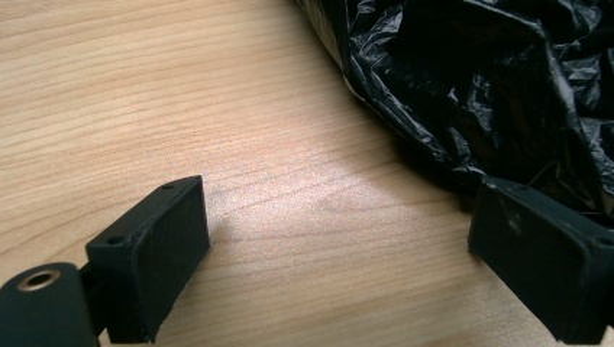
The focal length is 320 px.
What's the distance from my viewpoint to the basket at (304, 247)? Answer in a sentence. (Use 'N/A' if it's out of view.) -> N/A
